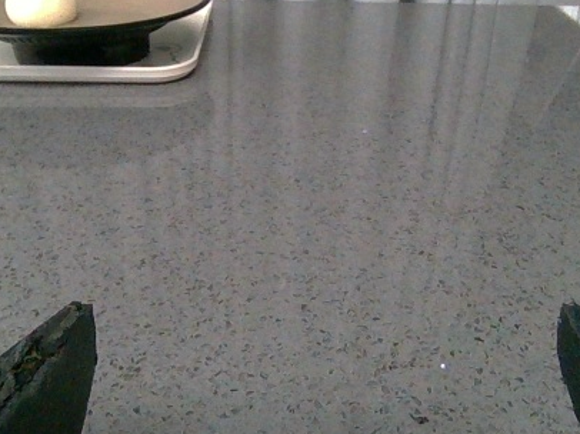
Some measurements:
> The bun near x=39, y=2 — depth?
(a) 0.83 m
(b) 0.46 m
b
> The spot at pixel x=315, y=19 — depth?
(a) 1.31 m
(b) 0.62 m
b
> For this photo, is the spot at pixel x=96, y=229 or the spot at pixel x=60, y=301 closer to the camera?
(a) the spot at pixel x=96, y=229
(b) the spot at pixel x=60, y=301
b
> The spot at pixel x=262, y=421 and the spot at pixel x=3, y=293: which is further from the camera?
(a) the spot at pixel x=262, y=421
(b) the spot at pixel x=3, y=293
b
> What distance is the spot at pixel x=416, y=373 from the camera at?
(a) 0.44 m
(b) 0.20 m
b
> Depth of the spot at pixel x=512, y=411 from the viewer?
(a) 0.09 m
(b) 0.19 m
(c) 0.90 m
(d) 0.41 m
b
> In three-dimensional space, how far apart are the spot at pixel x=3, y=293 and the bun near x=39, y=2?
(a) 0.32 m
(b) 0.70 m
a
